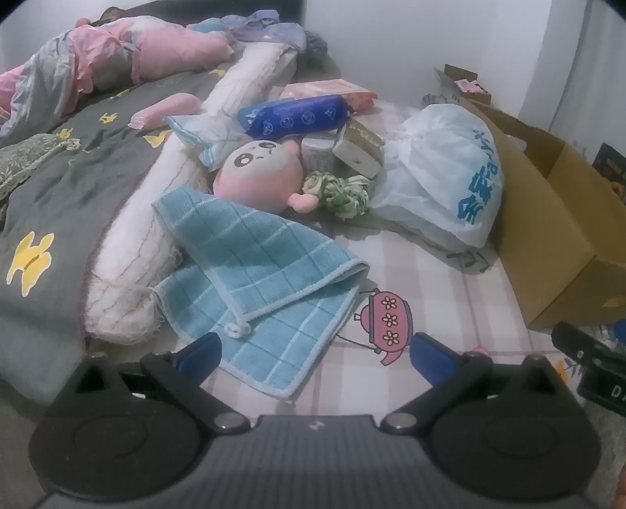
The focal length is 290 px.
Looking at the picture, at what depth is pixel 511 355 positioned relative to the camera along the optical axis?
8.75 inches

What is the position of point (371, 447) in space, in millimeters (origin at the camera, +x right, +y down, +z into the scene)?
(11, 37, 51)

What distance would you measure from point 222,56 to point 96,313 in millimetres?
932

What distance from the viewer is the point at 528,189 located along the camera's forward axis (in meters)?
0.25

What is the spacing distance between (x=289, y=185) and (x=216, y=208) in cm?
8.4

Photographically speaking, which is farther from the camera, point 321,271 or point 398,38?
point 398,38

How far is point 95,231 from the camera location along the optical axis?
190mm

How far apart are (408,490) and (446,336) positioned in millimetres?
217

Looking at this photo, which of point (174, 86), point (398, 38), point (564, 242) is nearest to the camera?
point (564, 242)

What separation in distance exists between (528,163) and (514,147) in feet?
0.13

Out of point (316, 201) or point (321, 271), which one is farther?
point (316, 201)

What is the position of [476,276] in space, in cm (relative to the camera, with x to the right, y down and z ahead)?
(17.2, 1.1, 28.2)

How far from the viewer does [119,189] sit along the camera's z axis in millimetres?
227

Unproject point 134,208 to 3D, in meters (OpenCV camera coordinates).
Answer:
(-0.161, -0.051, 0.216)

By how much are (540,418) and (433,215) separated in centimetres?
23.5

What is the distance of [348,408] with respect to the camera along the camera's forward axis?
18.9 centimetres

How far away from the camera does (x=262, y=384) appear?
191 mm

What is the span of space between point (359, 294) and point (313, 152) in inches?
6.63

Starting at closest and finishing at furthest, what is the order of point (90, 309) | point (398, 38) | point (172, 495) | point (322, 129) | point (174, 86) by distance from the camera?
point (172, 495)
point (90, 309)
point (322, 129)
point (174, 86)
point (398, 38)

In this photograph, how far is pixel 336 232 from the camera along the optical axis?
0.30m

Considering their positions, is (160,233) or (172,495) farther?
(160,233)

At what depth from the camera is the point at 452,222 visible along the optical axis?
25.3 centimetres

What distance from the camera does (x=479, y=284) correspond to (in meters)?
0.28
